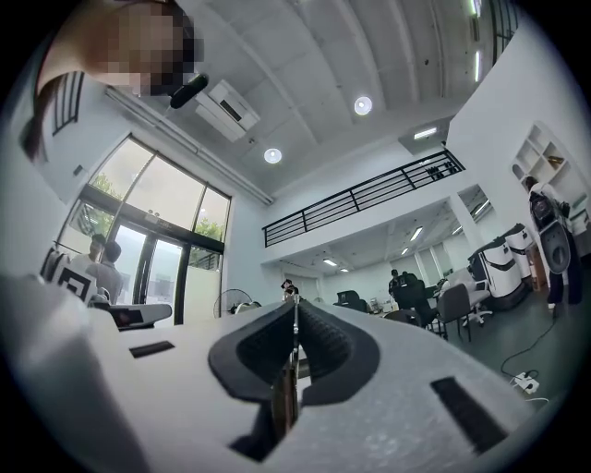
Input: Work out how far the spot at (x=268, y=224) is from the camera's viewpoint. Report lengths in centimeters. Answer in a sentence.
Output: The distance between the lens and the spot at (x=268, y=224) is 537.6 cm.
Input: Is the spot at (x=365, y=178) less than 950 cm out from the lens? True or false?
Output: True.
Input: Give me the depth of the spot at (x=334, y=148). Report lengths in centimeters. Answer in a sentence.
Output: The camera is separated from the spot at (x=334, y=148) by 467.1 cm.
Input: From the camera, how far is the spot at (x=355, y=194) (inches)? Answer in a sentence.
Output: The distance between the lens and the spot at (x=355, y=194) is 149.7 in.
